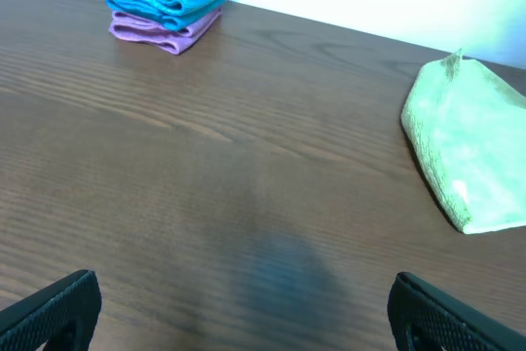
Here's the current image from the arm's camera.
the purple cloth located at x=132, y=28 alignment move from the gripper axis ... Left by 141 mm; up by 64 mm.
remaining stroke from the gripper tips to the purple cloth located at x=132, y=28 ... 377 mm.
